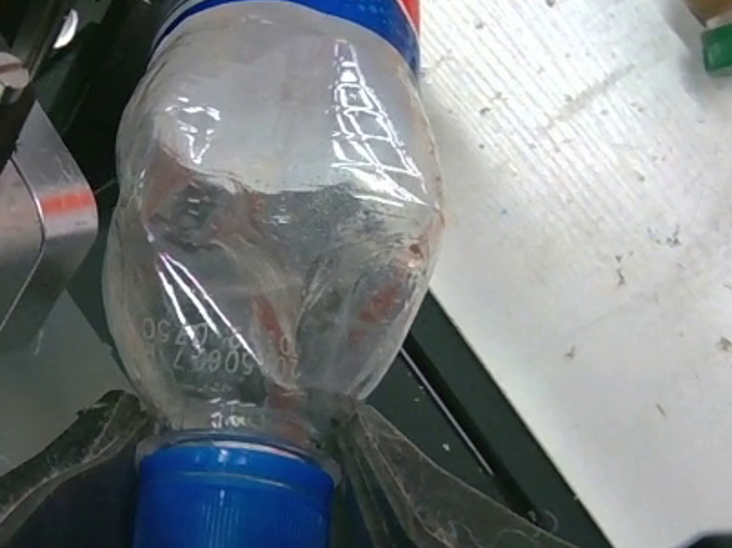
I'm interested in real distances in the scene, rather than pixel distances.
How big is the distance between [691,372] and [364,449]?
1.080 ft

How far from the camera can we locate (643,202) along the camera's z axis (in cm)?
39.9

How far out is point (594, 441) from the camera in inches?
15.96

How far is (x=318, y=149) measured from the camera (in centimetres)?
12.0

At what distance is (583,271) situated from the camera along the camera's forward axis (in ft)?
1.32

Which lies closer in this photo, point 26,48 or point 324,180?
point 324,180

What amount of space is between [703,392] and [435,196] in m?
0.31

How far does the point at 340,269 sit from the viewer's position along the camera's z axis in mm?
119

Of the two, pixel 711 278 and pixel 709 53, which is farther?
pixel 711 278

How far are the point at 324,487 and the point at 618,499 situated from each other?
0.33 m

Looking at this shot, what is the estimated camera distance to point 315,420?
0.12 meters

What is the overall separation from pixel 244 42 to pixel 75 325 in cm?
34.2

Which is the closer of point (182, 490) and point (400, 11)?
point (182, 490)

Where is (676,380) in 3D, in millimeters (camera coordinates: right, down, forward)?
(147, 52, 400)

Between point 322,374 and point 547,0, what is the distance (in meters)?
0.33

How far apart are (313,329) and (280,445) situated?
0.059 feet

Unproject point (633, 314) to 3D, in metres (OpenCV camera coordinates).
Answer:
(0.127, 0.020, 0.401)

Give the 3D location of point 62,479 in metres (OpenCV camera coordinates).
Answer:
(-0.036, 0.024, 0.089)

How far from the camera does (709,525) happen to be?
0.40 metres

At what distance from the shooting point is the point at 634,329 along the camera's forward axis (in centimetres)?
40.1

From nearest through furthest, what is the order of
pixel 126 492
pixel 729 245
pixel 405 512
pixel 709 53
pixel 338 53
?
pixel 405 512, pixel 126 492, pixel 338 53, pixel 709 53, pixel 729 245

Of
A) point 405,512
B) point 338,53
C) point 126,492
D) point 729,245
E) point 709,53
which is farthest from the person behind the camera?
point 729,245

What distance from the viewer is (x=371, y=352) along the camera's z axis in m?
0.13
